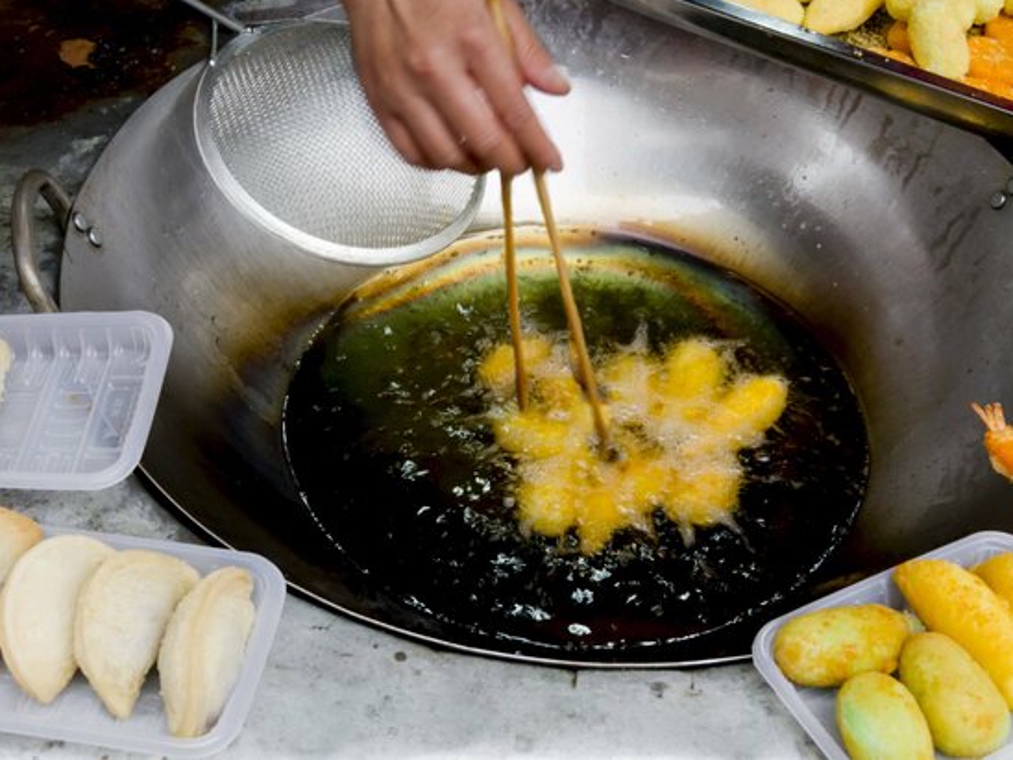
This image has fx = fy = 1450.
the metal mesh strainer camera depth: 87.8 centimeters
